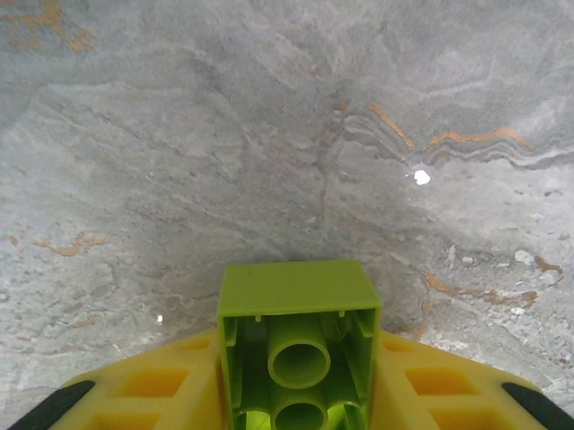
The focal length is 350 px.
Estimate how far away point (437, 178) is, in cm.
8.4
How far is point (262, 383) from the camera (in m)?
0.082
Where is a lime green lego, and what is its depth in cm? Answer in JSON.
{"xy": [298, 322], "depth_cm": 7.5}
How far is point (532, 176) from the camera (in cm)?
8.6
